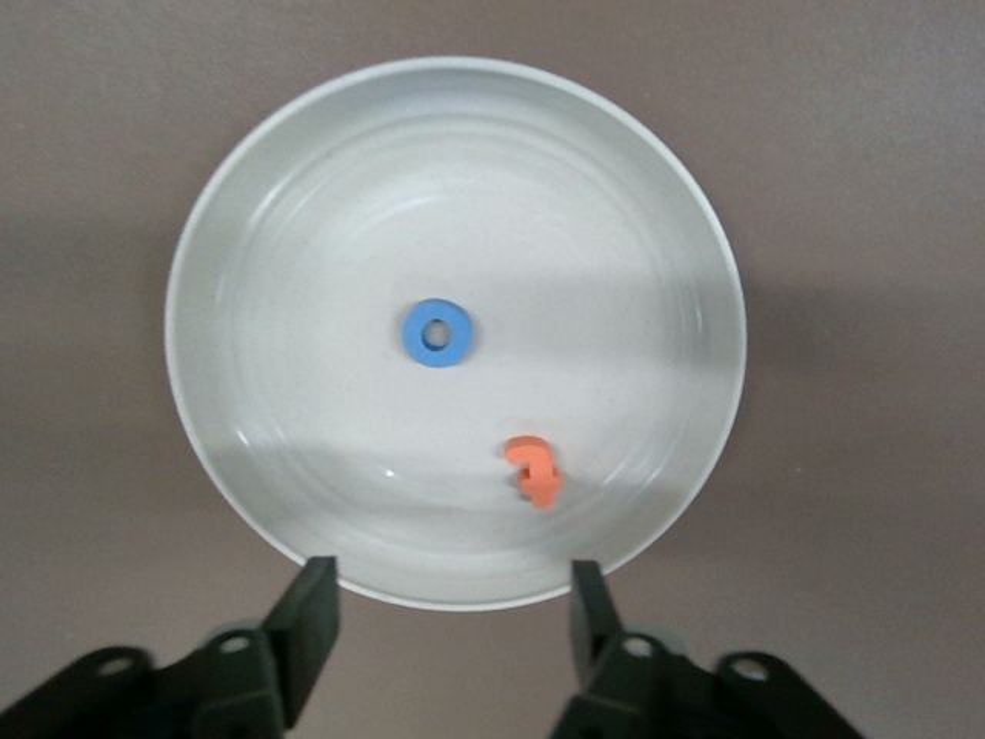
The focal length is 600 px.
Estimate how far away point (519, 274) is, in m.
0.21
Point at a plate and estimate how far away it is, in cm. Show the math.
Position in the image: (487, 188)
Edges: (166, 333), (744, 333)
Size in the image = 744 - 166 = 578 px
Actual size: about 19.5 cm
Distance from the camera = focal length * actual size / size in the image = 600 * 19.5 / 578 = 20.2 cm
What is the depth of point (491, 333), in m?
0.22
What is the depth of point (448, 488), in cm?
24.3
